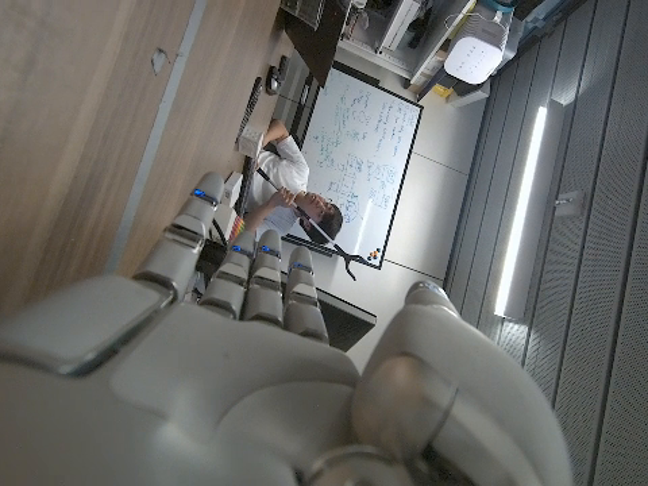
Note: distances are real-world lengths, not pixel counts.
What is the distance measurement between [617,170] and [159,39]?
6.281ft

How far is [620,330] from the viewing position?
47.65 inches

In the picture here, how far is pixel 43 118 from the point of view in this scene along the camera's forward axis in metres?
0.14

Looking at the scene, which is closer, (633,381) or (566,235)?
(633,381)

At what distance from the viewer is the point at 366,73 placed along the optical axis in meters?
2.39

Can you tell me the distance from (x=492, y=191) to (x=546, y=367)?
47.34 inches

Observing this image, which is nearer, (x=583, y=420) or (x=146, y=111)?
(x=146, y=111)

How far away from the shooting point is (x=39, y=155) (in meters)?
0.14

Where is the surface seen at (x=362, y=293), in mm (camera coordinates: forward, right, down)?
(2323, 299, 368)

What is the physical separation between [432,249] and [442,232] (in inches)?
5.91

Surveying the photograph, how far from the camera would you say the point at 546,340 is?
1.50 m

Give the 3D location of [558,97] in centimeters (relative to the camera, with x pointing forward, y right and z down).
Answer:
(186.9, 144.5, -82.6)

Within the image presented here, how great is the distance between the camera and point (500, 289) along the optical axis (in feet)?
5.67

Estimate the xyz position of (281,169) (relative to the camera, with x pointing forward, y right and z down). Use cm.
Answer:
(165.0, -23.4, -37.1)

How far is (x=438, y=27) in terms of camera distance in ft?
6.62

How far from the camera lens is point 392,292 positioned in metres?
2.36

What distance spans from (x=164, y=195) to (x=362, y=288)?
2.11 metres

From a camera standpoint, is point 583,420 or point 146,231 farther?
point 583,420

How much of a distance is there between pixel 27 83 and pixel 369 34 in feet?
8.48

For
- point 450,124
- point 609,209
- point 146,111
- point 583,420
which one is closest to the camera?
point 146,111

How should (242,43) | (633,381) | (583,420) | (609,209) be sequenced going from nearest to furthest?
(242,43) < (633,381) < (583,420) < (609,209)

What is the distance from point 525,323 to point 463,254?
0.74m

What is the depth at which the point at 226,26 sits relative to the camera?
327 mm
